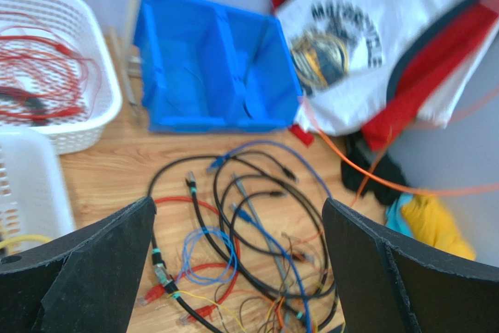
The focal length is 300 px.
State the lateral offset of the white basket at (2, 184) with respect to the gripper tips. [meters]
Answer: Left by 0.29 m.
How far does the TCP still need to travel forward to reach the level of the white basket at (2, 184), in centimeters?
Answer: Approx. 13 cm.
